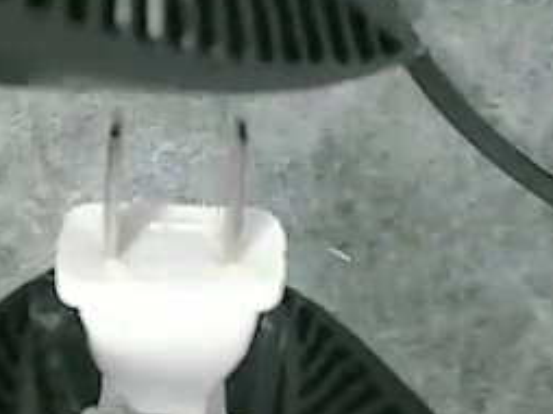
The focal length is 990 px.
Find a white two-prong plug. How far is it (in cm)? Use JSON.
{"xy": [170, 286], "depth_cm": 11.9}
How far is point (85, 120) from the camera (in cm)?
18.9
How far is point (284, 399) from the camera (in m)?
0.111
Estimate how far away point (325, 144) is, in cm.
19.7
